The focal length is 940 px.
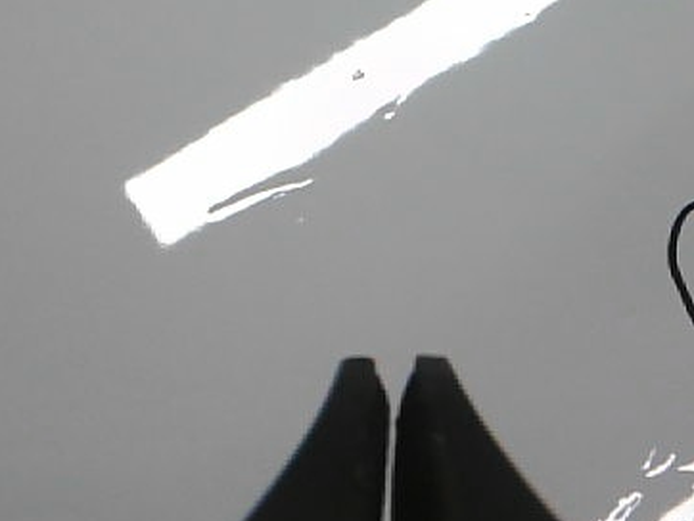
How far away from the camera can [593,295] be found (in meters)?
0.28

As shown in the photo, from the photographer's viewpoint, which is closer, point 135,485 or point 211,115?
point 135,485

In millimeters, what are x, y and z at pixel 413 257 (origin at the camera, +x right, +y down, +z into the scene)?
(20, -1, 284)

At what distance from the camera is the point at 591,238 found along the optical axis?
28.8 centimetres

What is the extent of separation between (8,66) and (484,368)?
0.568 feet

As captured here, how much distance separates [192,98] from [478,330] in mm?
114

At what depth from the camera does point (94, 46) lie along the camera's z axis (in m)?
0.30

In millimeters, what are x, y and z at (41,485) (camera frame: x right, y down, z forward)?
(-80, 58, 261)

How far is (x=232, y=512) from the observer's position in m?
0.26

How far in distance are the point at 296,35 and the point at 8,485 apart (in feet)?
0.51

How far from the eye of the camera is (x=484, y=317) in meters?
0.28

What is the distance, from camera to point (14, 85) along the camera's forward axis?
29.6 centimetres

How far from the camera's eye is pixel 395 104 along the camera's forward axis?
0.981ft

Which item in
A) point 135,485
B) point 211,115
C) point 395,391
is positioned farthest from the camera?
point 211,115

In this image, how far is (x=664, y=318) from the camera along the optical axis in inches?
11.07

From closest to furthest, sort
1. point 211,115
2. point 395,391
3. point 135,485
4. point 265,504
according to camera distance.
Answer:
point 265,504
point 395,391
point 135,485
point 211,115

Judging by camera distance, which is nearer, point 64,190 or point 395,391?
point 395,391

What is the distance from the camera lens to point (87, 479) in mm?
262

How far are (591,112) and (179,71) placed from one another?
0.13 meters

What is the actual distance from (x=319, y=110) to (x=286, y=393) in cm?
8.9

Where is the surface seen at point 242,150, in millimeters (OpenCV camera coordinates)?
(-32, -34, 292)

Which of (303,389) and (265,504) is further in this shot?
(303,389)

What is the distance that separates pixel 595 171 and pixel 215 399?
0.442 feet
